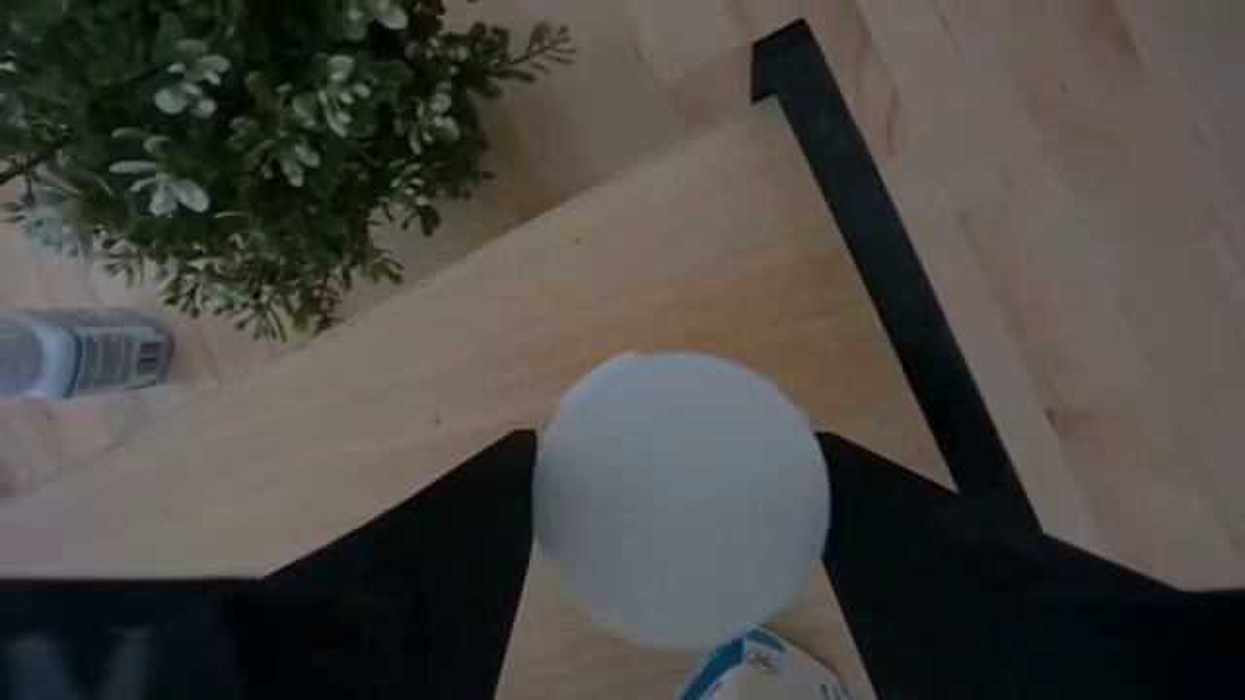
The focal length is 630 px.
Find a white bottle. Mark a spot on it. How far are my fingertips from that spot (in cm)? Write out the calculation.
Where the fingertips would meet: at (685, 465), depth ≈ 11.0 cm
White bottle: at (74, 352), depth ≈ 30.7 cm
Ahead = object depth − fingertip depth = 30.7 − 11.0 = 19.7 cm
Right of the fingertips ≈ -28.3 cm
Down from the fingertips ≈ -2.0 cm
Total distance = √(ahead² + right² + down²) = √(19.7² + (-28.3)² + (-2.0)²) = 34.5 cm
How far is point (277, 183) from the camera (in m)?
0.165
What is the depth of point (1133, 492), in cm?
28.3
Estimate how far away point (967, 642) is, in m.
0.067
